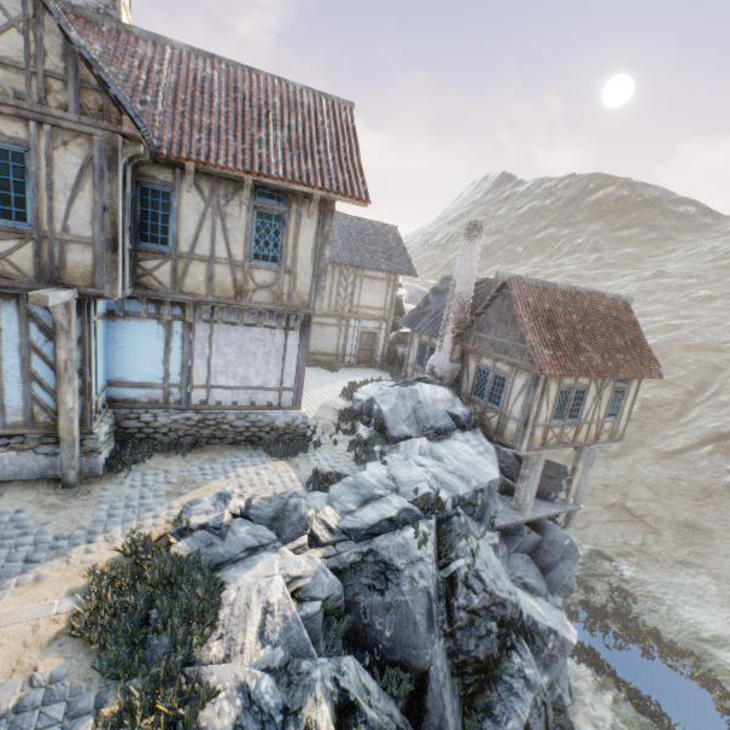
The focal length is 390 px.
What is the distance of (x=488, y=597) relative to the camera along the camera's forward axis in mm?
8313

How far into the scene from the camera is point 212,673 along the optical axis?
469 cm

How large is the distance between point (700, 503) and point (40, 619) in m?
35.7

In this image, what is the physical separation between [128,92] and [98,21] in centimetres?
233

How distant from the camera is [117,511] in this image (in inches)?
298

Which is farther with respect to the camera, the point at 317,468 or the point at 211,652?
the point at 317,468

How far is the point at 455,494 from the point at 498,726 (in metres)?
4.55

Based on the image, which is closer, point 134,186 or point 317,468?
point 134,186

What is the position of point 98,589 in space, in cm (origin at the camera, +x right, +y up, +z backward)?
(-376, -318, -542)

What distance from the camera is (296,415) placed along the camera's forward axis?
455 inches

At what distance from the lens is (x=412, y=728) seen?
20.3 feet

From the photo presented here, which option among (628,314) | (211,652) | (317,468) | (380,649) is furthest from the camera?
(628,314)

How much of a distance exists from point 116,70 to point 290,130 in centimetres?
384

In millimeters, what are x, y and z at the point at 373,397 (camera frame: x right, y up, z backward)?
(322, -1213, -14123)

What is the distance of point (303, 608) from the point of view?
576 centimetres

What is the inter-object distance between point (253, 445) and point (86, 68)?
882 centimetres

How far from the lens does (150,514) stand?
25.0ft

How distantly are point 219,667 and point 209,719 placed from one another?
0.57 m

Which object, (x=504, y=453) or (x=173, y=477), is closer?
(x=173, y=477)

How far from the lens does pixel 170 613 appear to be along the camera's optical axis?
17.2ft

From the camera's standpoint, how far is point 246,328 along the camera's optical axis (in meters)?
10.6

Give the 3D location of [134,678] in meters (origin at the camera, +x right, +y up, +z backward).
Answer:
(-2.64, -3.61, -4.38)

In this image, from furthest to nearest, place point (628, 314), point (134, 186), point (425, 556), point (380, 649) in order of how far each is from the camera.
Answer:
point (628, 314) → point (134, 186) → point (425, 556) → point (380, 649)
